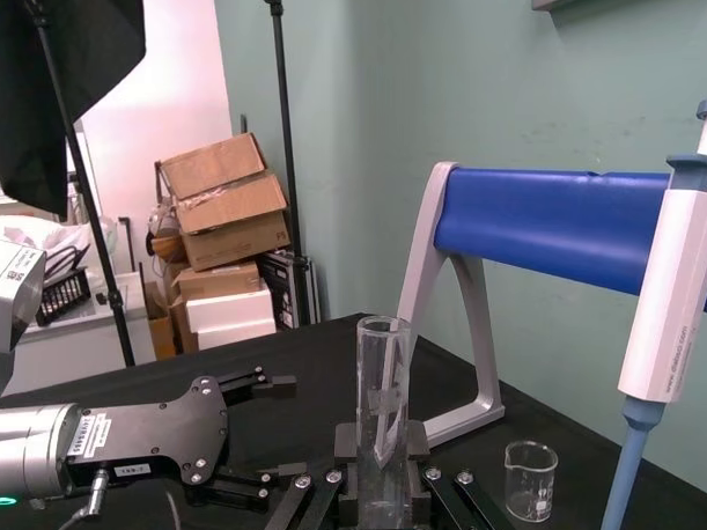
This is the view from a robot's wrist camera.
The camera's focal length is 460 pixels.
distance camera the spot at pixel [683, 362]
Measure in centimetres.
Around 21.5 centimetres.

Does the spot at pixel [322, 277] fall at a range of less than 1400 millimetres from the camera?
No.

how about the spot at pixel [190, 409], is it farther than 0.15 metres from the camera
Yes.

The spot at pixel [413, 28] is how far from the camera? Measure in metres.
Around 1.023 metres.

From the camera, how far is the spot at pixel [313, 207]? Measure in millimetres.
Around 1707 millimetres.

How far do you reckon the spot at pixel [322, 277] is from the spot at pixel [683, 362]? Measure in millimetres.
Around 1558 millimetres.

